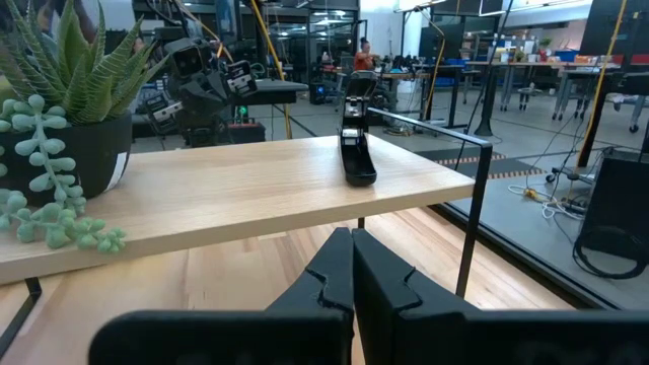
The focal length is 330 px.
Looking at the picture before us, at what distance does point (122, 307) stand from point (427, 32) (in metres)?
5.475

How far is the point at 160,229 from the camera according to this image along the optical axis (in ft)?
0.634

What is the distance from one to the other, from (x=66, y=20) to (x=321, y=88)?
6622mm

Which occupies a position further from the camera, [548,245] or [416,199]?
[548,245]

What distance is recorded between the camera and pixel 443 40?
15.188 ft

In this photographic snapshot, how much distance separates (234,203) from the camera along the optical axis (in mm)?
226

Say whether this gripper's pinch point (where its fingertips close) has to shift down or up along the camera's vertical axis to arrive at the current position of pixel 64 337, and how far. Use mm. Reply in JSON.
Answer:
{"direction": "down", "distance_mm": 112}

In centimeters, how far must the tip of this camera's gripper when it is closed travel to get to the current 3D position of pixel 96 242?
14.4

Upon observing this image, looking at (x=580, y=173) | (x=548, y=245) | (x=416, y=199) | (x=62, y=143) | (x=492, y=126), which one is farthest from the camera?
(x=492, y=126)

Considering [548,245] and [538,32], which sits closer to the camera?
[548,245]

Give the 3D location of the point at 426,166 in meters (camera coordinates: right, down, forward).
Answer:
(0.096, -0.017, 0.300)

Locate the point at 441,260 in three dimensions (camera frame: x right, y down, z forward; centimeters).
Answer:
(15.2, 9.3, 41.3)

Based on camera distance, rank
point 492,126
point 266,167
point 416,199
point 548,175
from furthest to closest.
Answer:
1. point 492,126
2. point 548,175
3. point 266,167
4. point 416,199

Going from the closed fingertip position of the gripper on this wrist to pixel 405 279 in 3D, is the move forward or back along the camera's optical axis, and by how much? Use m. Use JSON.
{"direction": "back", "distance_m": 0.040}

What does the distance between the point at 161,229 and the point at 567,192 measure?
11.353ft

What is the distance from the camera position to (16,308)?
0.312m

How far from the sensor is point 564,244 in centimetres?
208.7

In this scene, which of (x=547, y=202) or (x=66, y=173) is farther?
(x=547, y=202)

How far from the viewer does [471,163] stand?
3687mm

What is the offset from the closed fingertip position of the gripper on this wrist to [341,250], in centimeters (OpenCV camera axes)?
(-0.5, -0.2, -2.3)

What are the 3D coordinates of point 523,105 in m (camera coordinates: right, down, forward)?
(3.953, -1.559, 6.354)

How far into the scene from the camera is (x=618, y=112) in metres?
5.253

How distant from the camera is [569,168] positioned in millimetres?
3072

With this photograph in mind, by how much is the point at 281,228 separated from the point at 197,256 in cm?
23.9

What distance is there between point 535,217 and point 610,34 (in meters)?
1.458

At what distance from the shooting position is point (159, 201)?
0.754ft

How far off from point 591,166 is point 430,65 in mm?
2596
